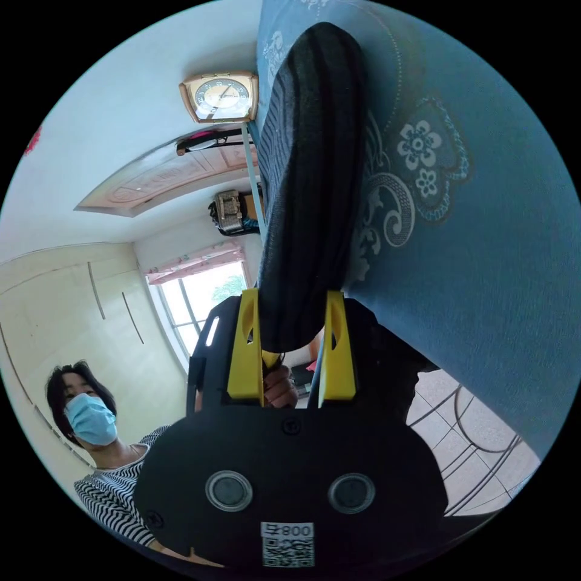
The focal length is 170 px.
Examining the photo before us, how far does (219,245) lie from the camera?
300.1 centimetres

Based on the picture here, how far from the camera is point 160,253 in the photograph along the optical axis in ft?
9.402

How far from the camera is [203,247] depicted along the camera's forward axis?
2.976m

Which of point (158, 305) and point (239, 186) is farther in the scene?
point (158, 305)

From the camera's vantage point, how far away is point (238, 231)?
251.8 cm

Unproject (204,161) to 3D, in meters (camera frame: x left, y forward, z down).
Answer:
(0.916, 1.285, -1.365)

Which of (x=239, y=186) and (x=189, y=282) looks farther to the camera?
(x=189, y=282)

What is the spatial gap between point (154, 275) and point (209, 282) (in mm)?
1285

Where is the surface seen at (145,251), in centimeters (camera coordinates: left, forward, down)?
(319.7, 278.5, -94.4)

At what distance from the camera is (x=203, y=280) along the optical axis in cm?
337.9

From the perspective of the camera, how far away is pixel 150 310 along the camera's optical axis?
3.125 m

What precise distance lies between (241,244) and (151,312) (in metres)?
2.683

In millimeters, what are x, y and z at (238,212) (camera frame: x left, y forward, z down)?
(785, 2172, -1173)

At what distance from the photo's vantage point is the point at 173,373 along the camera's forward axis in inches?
132.25

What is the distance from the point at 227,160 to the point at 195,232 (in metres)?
1.900

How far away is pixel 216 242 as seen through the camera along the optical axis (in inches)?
118.18

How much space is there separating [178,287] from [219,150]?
3.199 meters

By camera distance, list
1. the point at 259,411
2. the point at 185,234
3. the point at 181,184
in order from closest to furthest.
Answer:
the point at 259,411, the point at 181,184, the point at 185,234

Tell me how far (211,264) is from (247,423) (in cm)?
347.3

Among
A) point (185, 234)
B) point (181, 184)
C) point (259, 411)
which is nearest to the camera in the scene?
point (259, 411)

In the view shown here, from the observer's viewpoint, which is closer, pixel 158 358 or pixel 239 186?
pixel 239 186

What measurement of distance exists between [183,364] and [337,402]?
4.966 meters

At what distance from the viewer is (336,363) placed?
7.0cm
